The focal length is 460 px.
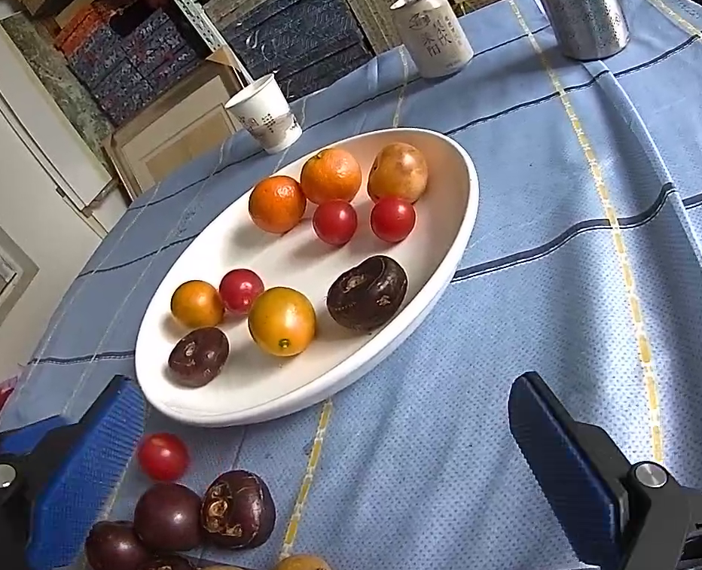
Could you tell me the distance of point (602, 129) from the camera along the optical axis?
261 millimetres

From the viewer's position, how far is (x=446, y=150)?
11.11 inches

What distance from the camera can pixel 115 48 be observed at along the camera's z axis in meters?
1.375

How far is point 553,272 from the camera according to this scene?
0.212 metres

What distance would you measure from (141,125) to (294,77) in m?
0.571

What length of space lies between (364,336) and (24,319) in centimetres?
141.6

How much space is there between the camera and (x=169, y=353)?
30.8 centimetres

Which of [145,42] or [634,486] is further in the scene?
[145,42]

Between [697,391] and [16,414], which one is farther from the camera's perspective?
[16,414]

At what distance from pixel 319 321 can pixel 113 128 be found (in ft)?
5.802

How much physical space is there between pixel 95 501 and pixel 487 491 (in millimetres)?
136

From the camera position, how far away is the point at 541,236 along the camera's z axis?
9.17 inches

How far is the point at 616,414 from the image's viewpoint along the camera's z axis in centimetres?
14.8

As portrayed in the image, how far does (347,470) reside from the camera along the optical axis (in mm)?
201

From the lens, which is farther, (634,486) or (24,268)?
(24,268)

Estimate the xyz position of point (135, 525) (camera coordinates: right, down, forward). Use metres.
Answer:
(-0.106, 0.125, 0.195)

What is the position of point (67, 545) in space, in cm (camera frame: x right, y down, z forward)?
(-5.4, 5.3, 6.8)
